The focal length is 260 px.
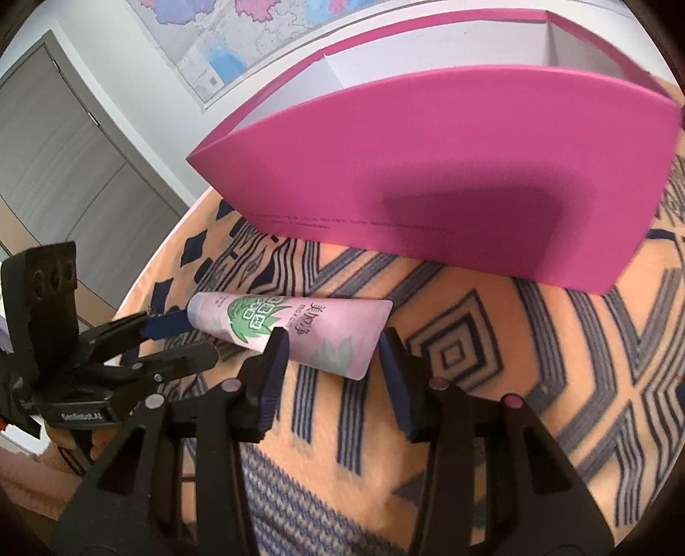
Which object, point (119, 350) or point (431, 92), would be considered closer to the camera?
point (431, 92)

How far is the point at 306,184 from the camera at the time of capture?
0.139m

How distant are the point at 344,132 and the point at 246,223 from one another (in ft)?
0.696

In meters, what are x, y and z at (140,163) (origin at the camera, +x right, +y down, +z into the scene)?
(-0.973, -0.536, 0.992)

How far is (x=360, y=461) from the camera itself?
0.319 feet

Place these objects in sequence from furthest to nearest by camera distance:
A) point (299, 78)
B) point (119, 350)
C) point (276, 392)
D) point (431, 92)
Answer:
point (299, 78) → point (119, 350) → point (276, 392) → point (431, 92)

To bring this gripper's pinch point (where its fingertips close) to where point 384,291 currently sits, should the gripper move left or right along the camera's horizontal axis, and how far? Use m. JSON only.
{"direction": "right", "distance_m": 0.029}

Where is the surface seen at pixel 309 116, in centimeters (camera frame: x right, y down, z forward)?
(-0.9, -6.1, 9.3)

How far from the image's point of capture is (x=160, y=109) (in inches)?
25.88

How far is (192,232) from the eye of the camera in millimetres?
357

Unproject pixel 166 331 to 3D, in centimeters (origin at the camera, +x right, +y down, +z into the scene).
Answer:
(-13.1, 5.0, 17.5)

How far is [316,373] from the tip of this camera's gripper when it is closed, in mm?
25

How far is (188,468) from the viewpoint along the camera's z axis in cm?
12.6

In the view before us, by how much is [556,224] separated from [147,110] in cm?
119.1

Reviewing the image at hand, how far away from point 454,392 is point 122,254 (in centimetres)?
146.7

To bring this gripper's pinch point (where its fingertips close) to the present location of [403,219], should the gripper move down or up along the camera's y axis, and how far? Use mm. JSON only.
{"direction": "up", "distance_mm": 61}

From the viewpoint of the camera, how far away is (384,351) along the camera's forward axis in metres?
0.105

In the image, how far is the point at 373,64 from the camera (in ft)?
0.819

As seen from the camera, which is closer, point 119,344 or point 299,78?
point 119,344

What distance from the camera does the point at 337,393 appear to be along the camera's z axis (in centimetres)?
12.5

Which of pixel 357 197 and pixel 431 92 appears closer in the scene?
pixel 431 92

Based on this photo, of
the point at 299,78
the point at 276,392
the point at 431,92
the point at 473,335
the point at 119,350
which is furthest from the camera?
the point at 299,78

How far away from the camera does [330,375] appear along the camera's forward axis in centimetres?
13.3

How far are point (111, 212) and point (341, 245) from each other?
4.464ft

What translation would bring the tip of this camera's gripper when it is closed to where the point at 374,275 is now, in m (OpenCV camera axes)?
(0.025, -0.032, 0.030)

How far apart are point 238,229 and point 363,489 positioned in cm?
27.2

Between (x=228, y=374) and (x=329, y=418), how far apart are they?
0.085 meters
